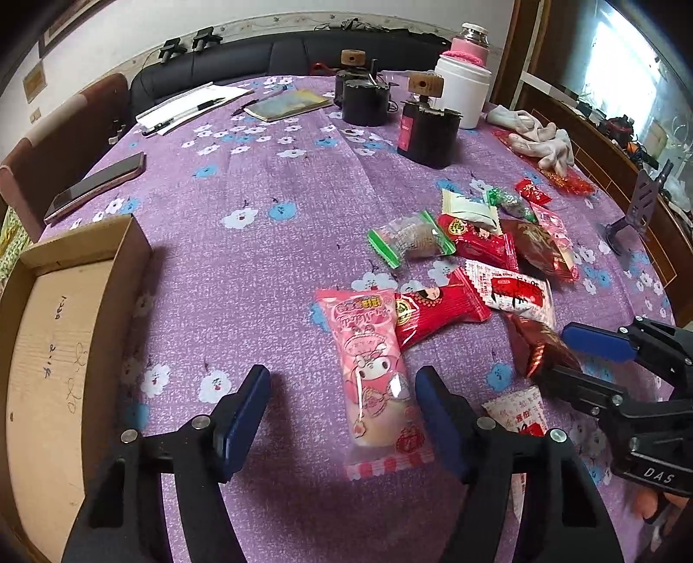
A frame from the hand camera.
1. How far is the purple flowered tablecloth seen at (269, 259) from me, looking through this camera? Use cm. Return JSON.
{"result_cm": 16.3}
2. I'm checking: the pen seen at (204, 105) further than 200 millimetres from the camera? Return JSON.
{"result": true}
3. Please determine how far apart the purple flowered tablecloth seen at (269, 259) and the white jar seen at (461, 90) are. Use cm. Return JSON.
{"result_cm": 35.2}
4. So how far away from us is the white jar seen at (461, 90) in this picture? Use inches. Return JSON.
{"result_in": 10.1}
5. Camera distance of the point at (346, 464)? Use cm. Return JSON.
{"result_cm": 10.6}
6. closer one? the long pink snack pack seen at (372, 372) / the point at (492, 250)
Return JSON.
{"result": "long pink snack pack seen at (372, 372)"}
